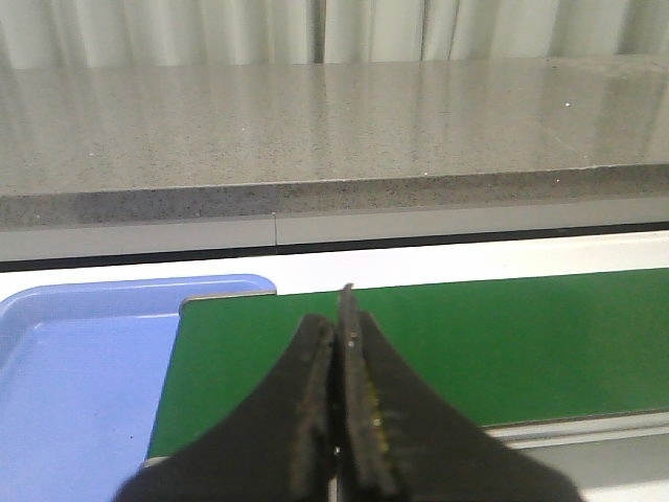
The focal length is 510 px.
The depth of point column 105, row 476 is 0.362 m.
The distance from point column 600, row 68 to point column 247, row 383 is 0.993 m.
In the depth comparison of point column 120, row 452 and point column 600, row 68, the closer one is point column 120, row 452.
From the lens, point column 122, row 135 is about 0.681 m away.
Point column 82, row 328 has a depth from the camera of 0.491 m.
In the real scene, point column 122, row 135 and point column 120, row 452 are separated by 0.433 m, point to point.
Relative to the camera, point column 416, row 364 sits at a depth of 0.357 m.
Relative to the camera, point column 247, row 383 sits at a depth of 0.346 m.
